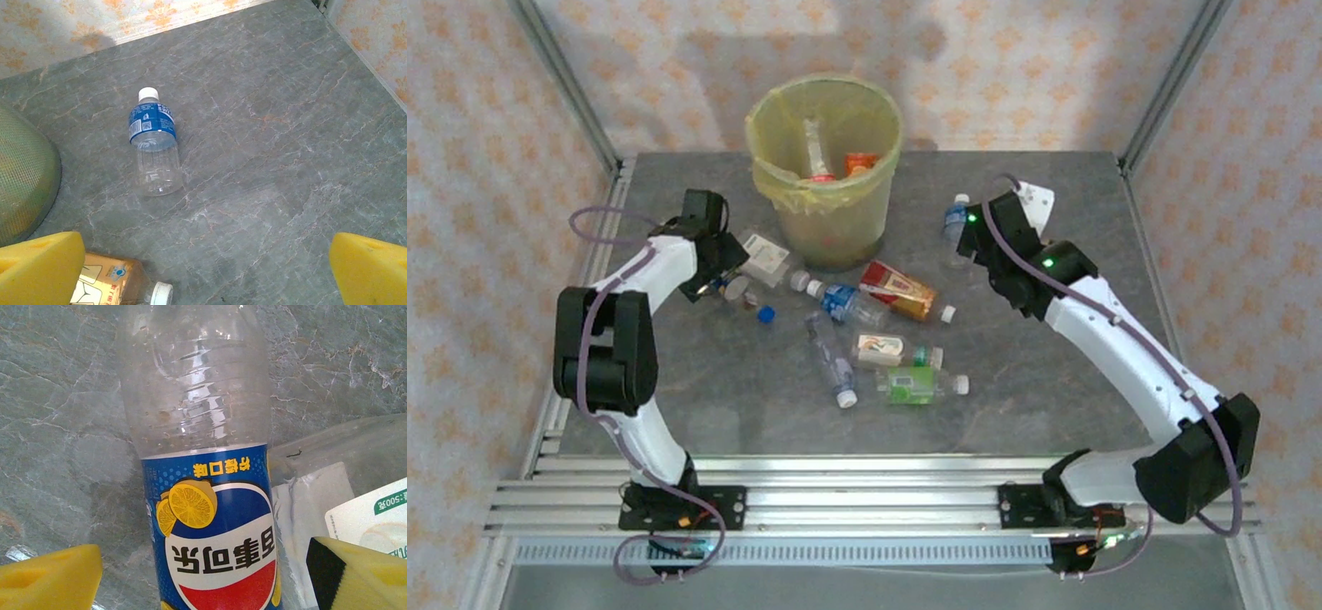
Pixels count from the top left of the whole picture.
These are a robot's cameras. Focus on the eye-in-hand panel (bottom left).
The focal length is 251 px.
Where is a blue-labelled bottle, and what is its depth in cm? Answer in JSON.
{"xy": [213, 515], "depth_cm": 8.8}
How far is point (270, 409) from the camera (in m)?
0.153
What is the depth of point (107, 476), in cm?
13.8
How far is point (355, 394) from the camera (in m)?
0.164
